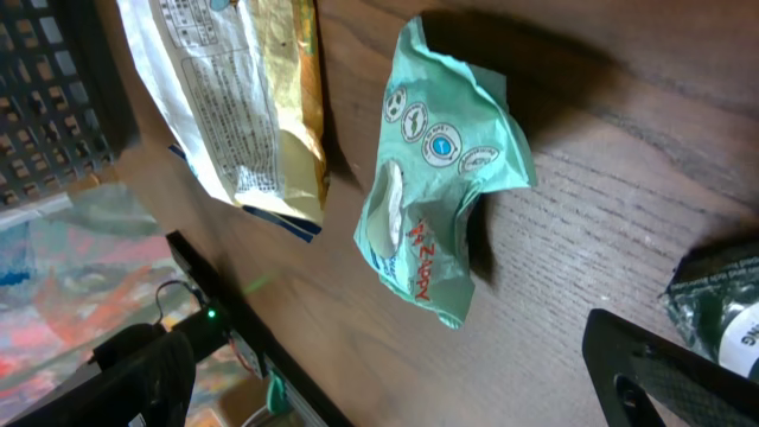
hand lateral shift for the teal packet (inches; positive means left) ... -1.0
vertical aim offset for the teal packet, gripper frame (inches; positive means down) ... -1.4
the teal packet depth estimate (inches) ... 4.9
